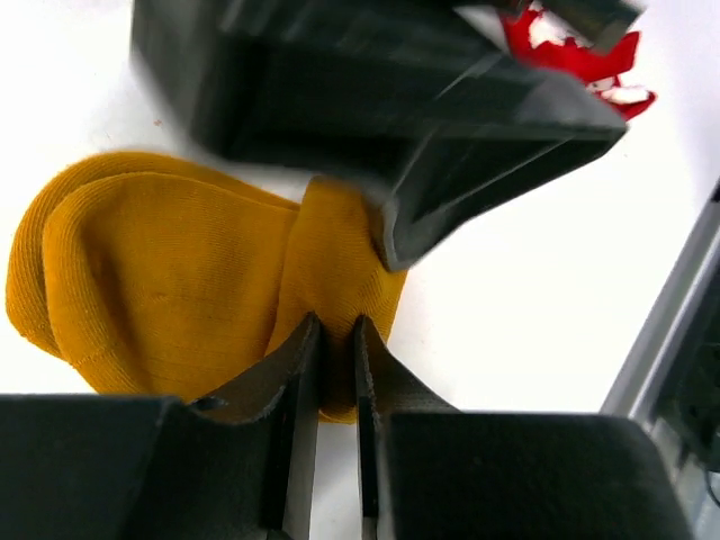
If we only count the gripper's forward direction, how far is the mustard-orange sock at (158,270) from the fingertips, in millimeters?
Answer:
Roughly 14mm.
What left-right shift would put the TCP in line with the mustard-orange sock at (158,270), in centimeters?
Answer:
That's 6.3cm left.
